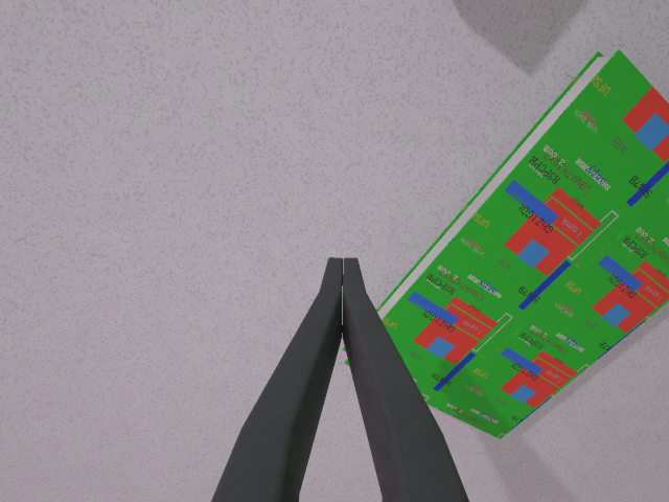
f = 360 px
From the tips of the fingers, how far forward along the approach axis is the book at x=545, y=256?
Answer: 6.7 centimetres
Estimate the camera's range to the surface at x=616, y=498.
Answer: 34.4 centimetres
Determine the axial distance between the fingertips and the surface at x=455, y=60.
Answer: 7.7 centimetres
